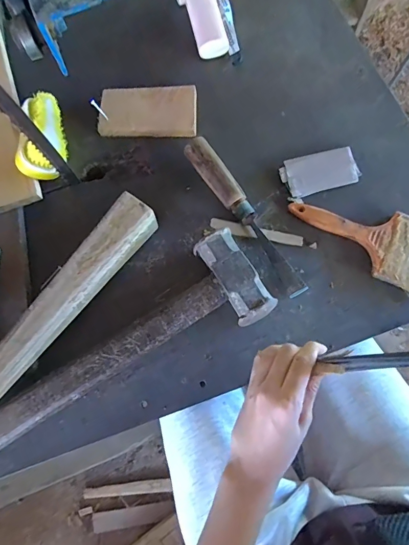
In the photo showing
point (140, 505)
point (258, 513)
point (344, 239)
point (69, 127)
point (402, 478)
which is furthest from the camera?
point (140, 505)

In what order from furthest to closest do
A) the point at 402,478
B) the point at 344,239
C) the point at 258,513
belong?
the point at 344,239
the point at 402,478
the point at 258,513

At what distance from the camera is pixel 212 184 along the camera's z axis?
1.609 feet

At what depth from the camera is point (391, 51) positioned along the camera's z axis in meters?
1.537

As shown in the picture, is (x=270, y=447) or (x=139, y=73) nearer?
(x=270, y=447)

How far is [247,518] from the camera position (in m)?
0.330

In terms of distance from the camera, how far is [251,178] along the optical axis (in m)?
0.515

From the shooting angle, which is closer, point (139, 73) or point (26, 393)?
point (26, 393)

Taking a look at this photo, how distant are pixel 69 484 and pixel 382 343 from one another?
3.226ft

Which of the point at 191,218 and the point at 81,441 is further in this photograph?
the point at 191,218

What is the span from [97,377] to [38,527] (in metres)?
0.920

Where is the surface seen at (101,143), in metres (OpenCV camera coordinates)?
(-0.143, -0.179, 0.541)

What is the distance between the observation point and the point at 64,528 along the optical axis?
3.430 feet

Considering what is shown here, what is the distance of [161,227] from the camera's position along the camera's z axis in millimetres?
500

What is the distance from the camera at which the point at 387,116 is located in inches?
20.81

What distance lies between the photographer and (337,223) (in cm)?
47.9

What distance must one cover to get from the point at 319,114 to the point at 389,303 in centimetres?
27.4

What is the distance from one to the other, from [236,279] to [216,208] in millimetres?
112

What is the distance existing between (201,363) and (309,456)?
183 mm

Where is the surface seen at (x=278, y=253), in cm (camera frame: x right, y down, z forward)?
(9.1, -2.3, 47.3)

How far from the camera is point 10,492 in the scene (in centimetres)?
105.1

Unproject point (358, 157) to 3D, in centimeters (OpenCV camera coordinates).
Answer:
(20.5, -15.3, 51.6)

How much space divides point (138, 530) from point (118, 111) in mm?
1054
